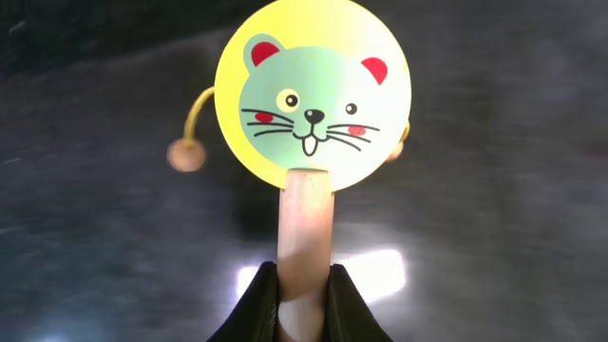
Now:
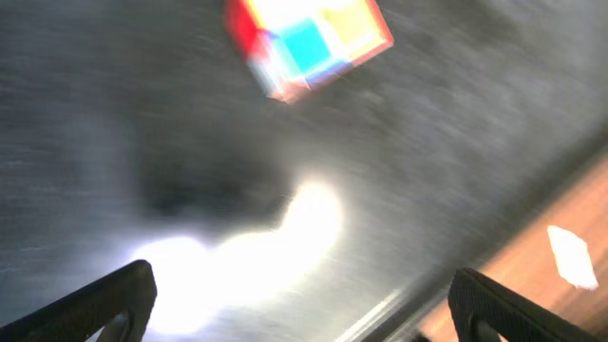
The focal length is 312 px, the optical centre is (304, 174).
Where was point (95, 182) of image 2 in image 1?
[511, 191]
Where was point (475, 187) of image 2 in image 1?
out of view
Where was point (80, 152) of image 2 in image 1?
[511, 164]
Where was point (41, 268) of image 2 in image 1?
[454, 245]
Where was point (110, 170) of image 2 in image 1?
[526, 185]
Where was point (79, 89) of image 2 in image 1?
[528, 117]
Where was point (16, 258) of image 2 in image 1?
[443, 231]
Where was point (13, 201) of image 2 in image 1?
[459, 187]
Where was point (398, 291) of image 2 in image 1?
out of view
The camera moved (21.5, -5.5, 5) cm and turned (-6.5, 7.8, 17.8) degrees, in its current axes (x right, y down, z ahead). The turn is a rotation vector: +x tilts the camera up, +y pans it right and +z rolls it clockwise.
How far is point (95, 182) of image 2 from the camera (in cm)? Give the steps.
Match in image 1: (511, 191)
Lens distortion: small
With the camera's turn undone = (511, 191) rotated by (6.5, -7.8, -17.8) degrees = (447, 102)
Disparity in x = 447 - 95 = 352 px
Pixels from centre = 447 - 304 = 143 px
Depth = (focal length × move right - pixels from centre × move ahead) / disparity = (312 × 21.5 - 143 × 5) / 352 = (6708 - 715) / 352 = 5993 / 352 = 17.0 cm
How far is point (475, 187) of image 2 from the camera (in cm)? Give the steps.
Match in image 1: out of view, so can't triangulate
Depth ≈ 21.6 cm
